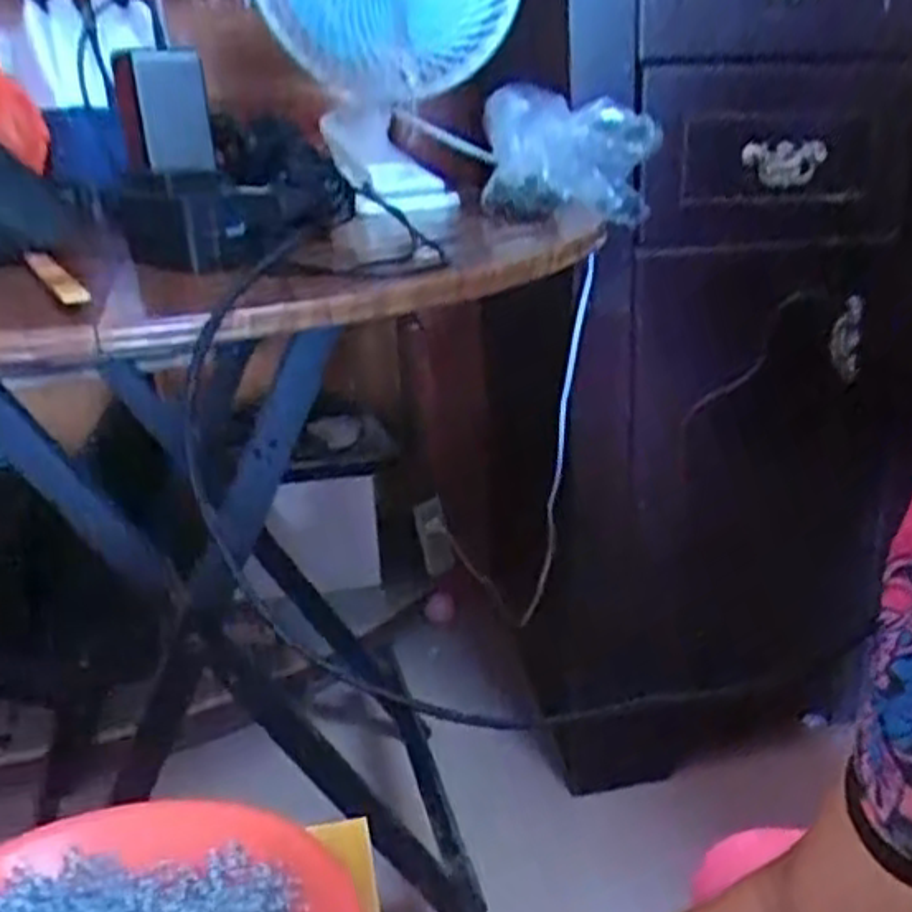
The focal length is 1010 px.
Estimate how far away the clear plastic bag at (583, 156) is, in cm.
85.8
